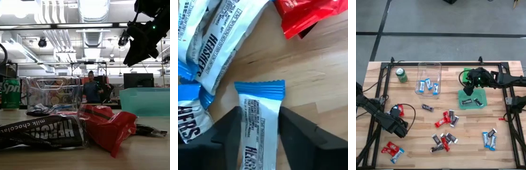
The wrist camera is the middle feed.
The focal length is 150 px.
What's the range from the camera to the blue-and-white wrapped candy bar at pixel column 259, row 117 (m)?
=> The estimated depth of the blue-and-white wrapped candy bar at pixel column 259, row 117 from the camera is 0.094 m.
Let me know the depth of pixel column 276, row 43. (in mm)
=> The depth of pixel column 276, row 43 is 101 mm.
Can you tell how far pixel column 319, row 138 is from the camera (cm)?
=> The distance from the camera to pixel column 319, row 138 is 6.6 cm.
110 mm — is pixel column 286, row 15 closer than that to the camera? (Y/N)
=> Y
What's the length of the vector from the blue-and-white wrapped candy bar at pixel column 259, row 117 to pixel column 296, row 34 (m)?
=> The estimated distance from pixel column 296, row 34 to the blue-and-white wrapped candy bar at pixel column 259, row 117 is 0.057 m.
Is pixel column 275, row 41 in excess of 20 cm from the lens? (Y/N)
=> N
